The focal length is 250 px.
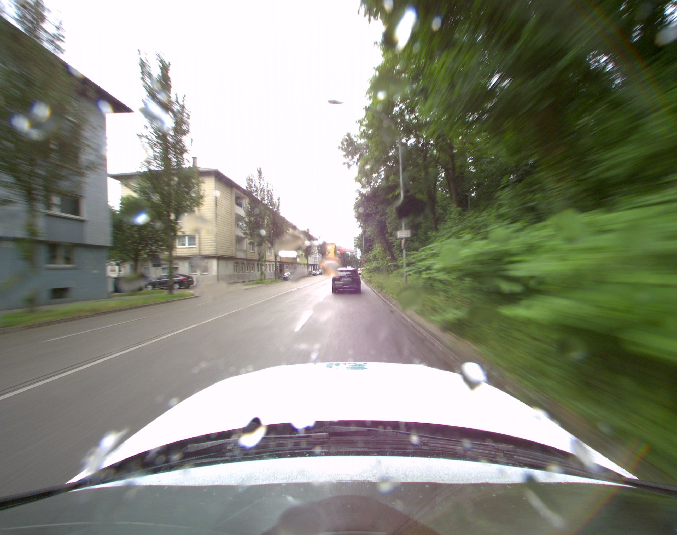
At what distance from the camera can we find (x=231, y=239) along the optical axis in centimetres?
3291

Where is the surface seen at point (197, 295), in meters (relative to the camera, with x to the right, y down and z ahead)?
(-10.86, 2.15, 18.92)

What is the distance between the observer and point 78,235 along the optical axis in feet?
46.8

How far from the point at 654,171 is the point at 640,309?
4.34 m

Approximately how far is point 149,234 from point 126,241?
80.2 inches

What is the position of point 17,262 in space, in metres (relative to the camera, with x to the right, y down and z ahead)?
(-15.14, -0.14, 11.76)

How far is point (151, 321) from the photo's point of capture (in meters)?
8.45

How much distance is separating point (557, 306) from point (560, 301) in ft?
0.13

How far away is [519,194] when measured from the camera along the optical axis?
8.55 metres

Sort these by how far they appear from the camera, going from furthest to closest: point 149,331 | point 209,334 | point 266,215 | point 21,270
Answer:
point 266,215
point 21,270
point 149,331
point 209,334

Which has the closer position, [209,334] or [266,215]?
[209,334]

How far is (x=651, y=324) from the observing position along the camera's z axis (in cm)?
164

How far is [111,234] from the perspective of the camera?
16.2 meters

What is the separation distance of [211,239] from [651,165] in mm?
31962

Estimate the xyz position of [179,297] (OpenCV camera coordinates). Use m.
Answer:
(-10.37, 1.99, 16.01)

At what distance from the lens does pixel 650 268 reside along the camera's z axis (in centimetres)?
194

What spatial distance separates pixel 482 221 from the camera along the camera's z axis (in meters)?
12.9

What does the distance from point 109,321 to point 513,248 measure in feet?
39.2

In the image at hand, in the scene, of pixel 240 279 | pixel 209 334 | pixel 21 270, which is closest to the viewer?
pixel 209 334

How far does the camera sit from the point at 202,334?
6236 millimetres

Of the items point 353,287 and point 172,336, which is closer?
point 172,336

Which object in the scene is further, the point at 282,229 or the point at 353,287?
the point at 282,229

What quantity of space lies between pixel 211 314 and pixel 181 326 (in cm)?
197
